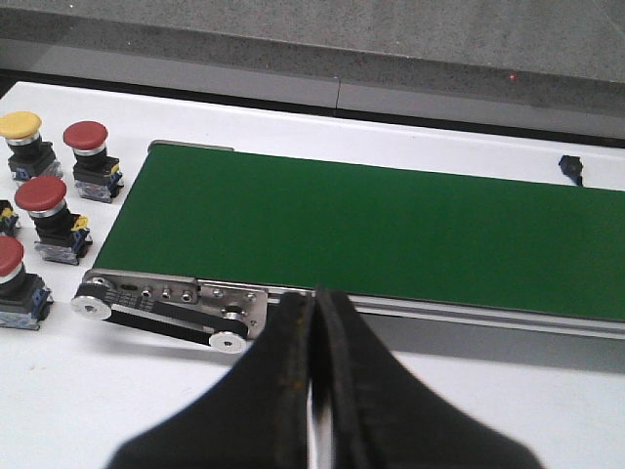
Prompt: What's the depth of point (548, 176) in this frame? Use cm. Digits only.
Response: 57.3

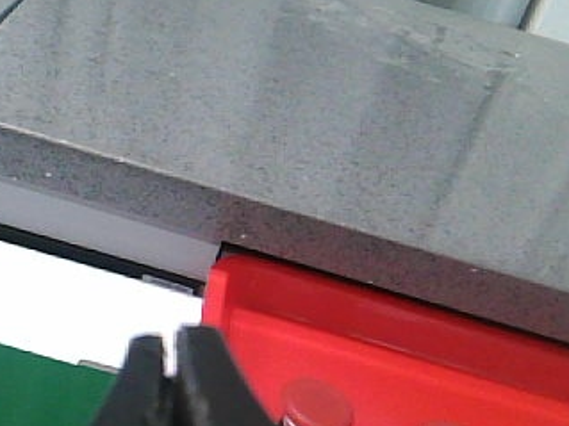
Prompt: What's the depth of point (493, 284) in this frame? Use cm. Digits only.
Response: 60.9

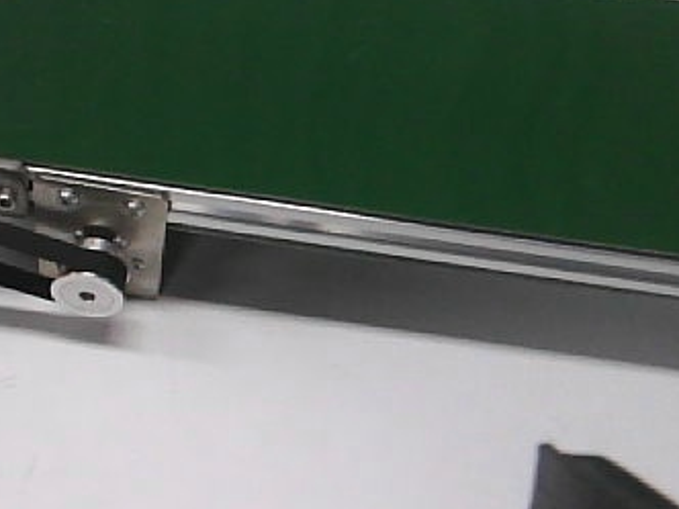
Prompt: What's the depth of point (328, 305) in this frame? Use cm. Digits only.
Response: 42.3

